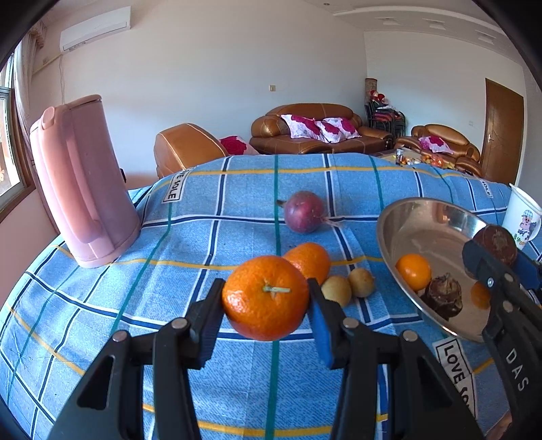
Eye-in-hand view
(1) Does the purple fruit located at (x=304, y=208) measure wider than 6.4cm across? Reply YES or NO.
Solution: NO
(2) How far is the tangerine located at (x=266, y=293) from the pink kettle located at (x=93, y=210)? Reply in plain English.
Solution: 24.3cm or so.
